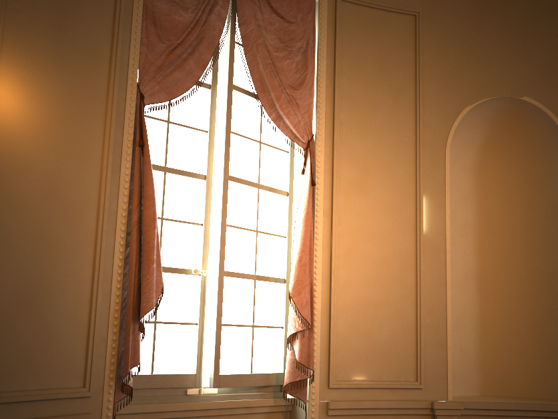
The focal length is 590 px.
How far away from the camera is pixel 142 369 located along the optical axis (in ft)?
11.3

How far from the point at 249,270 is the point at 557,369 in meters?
2.42

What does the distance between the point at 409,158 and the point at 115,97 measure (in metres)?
2.15

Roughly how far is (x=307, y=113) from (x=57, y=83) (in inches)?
68.4

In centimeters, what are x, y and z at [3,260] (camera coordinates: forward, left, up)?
(268, 124, -23)

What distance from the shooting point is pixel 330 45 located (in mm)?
4325

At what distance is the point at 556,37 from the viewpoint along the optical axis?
4584mm

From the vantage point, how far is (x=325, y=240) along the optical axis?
4021mm

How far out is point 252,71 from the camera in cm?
400

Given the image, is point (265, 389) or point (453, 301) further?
point (453, 301)

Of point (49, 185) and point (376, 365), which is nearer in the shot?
point (49, 185)

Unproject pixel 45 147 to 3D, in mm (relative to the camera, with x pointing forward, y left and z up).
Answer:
(2923, 1134, 299)

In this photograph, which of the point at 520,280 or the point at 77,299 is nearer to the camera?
the point at 77,299

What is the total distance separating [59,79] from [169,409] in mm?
1918

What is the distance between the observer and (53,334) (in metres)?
2.84

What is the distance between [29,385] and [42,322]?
0.96 ft

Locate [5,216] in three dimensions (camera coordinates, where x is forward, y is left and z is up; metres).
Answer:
(2.71, 1.24, -0.03)

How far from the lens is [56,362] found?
284cm

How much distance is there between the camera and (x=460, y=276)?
4.59m

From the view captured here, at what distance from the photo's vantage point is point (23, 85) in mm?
2861

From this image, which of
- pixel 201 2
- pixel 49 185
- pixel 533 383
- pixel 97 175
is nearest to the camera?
pixel 49 185

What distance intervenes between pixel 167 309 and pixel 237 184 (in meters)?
0.93

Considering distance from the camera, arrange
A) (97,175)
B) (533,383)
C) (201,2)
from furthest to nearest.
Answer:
(533,383) → (201,2) → (97,175)
